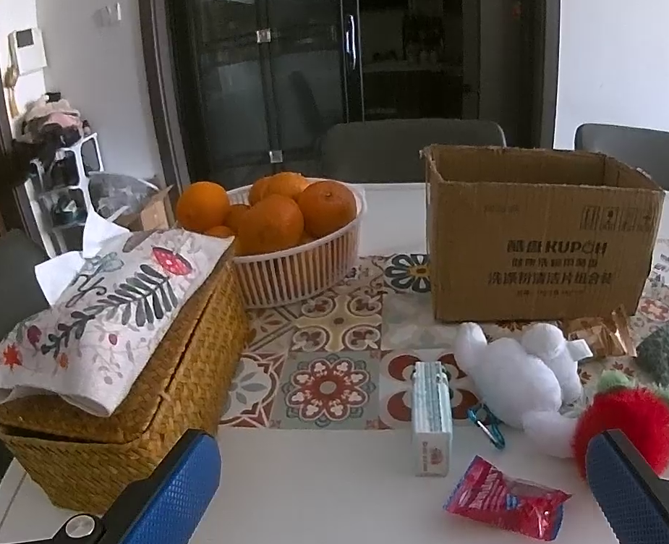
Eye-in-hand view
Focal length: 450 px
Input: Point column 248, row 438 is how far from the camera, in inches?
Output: About 13.8 in.
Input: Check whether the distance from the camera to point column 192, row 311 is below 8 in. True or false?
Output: false
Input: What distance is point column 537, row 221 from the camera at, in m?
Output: Maybe 0.372 m.
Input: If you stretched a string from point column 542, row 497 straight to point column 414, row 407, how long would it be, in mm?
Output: I'd say 108 mm.
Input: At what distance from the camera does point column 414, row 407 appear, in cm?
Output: Roughly 29.2 cm.
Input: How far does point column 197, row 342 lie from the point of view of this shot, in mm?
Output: Estimated at 336 mm.
